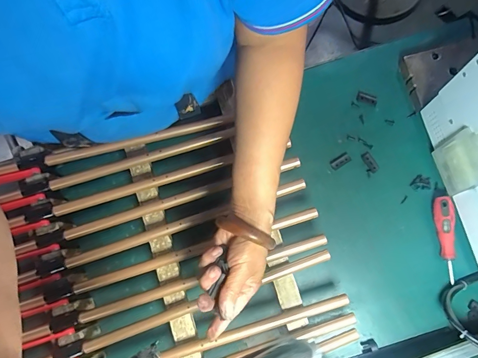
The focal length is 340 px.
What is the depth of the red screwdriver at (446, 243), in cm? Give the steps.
Opposite edges: (441, 196), (451, 285)
True span parallel to the image plane: about 14.9 cm
Span in pixels = sqrt((451 - 441)^2 + (285 - 196)^2) = 90 px
Distance = focal length * true span / span in pixels = 340 * 14.9 / 90 = 56.3 cm
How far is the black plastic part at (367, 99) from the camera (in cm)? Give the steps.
Opposite edges: (356, 95), (377, 101)
True span parallel to the image plane: about 4.0 cm
Span in pixels = sqrt((377 - 356)^2 + (101 - 95)^2) = 22 px
Distance = focal length * true span / span in pixels = 340 * 4.0 / 22 = 61.8 cm
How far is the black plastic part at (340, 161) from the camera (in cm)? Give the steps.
Opposite edges: (330, 167), (349, 155)
True span parallel to the image plane: about 3.9 cm
Span in pixels = sqrt((349 - 330)^2 + (167 - 155)^2) = 22 px
Distance = focal length * true span / span in pixels = 340 * 3.9 / 22 = 60.3 cm
